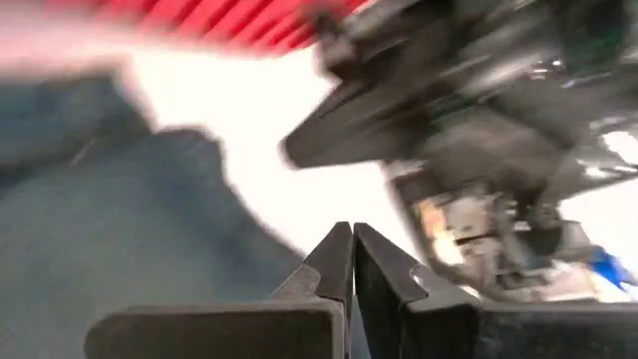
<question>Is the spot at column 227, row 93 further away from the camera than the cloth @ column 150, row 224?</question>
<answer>yes</answer>
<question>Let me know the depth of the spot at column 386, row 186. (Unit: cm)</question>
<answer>Around 60.9 cm.</answer>
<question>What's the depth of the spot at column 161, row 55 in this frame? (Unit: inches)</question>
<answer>About 12.2 in from the camera.</answer>
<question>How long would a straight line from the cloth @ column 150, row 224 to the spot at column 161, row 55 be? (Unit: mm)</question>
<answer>roughly 170 mm</answer>
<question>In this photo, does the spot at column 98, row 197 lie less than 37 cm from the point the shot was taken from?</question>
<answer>yes</answer>
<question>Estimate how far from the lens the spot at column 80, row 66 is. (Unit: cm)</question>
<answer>Around 24.5 cm.</answer>
